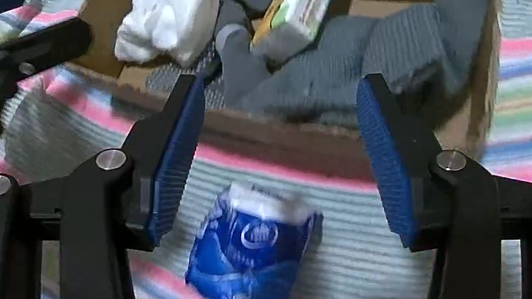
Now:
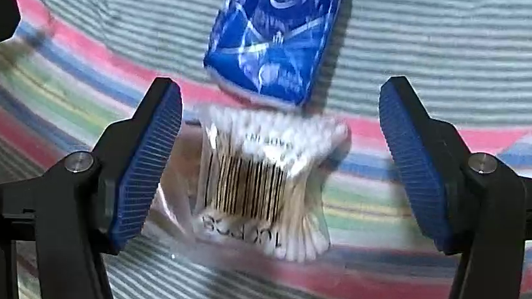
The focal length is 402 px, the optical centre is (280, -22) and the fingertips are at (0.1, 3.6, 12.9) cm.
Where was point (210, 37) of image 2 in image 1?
[190, 258]
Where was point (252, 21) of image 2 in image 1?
[225, 254]
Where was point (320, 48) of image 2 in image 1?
[288, 285]
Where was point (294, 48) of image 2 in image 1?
[264, 283]
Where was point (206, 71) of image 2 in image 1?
[188, 286]
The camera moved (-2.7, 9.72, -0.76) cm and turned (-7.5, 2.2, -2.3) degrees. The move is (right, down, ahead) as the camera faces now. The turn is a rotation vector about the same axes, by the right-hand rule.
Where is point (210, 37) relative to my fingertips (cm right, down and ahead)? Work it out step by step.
In image 1: (190, 258)
Lens distortion: too large to triangulate
Depth ≈ 20.1 cm
Right of the camera = (x - centre x) · depth / focal length = (210 - 280) · 20.1 / 402 = -3.5 cm
Down from the camera = (y - centre y) · depth / focal length = (37 - (-22)) · 20.1 / 402 = 3.0 cm
Offset = (right, down, depth) - fingertips = (-3.5, 3.0, 20.1) - (0.1, 3.6, 12.9) = (-3.6, -0.6, 7.2) cm
Between the fingers? no
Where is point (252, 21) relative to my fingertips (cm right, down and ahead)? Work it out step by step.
In image 1: (225, 254)
Lens distortion: too large to triangulate
Depth ≈ 19.4 cm
Right of the camera = (x - centre x) · depth / focal length = (252 - 280) · 19.4 / 402 = -1.4 cm
Down from the camera = (y - centre y) · depth / focal length = (21 - (-22)) · 19.4 / 402 = 2.1 cm
Offset = (right, down, depth) - fingertips = (-1.4, 2.1, 19.4) - (0.1, 3.6, 12.9) = (-1.5, -1.5, 6.5) cm
Between the fingers? no
